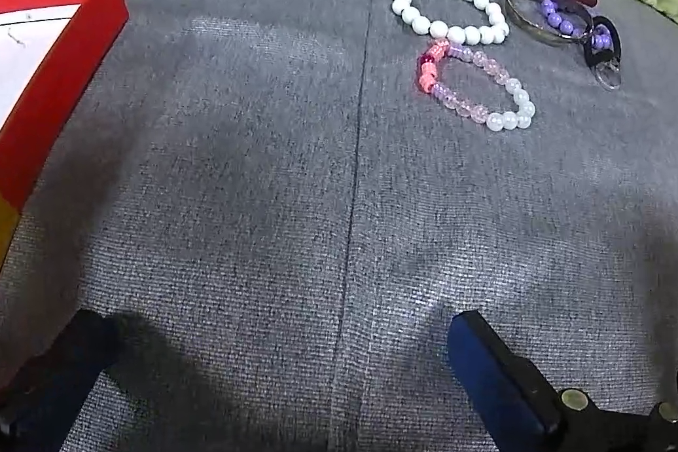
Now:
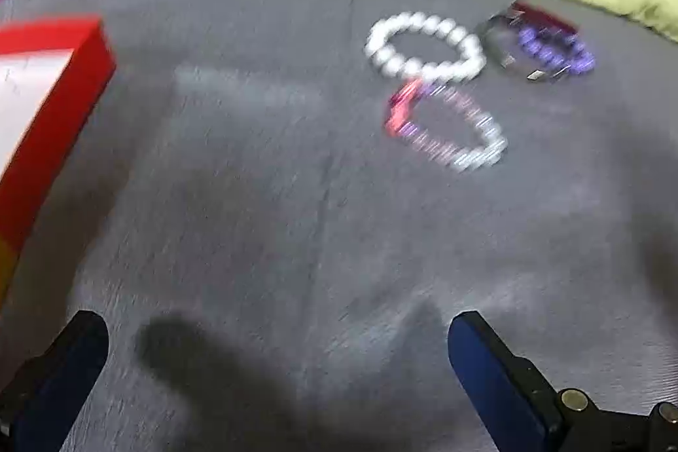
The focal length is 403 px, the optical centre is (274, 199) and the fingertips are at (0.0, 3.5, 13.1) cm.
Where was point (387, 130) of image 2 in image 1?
[418, 89]
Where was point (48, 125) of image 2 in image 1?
[52, 78]
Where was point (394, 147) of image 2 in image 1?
[425, 107]
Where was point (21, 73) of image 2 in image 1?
[25, 27]
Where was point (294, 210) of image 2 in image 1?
[324, 168]
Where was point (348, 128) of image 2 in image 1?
[376, 85]
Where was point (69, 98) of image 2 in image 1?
[77, 50]
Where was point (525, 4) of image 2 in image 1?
out of view
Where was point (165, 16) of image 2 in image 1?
out of view
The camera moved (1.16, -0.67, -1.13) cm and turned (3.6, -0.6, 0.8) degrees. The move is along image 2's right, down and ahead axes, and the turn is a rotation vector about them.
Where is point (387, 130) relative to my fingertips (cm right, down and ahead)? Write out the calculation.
Match in image 1: (418, 89)
Lens distortion: too large to triangulate
Depth by eye ~ 17.2 cm
Right of the camera ~ 5.0 cm
Down from the camera ~ -3.0 cm
From the fingertips = (right, down, depth) - fingertips = (5.0, -3.0, 17.2) - (0.0, 3.5, 13.1) = (5.0, -6.5, 4.1) cm
Is that point where the fingertips would close? no
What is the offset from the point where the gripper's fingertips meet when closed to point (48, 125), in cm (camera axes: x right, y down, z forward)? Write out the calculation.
Match in image 1: (52, 78)
Lens distortion: too large to triangulate
Depth by eye ~ 14.4 cm
Right of the camera ~ -9.3 cm
Down from the camera ~ -3.0 cm
From the fingertips = (right, down, depth) - fingertips = (-9.3, -3.0, 14.4) - (0.0, 3.5, 13.1) = (-9.3, -6.5, 1.3) cm
Is that point where the fingertips would close? no
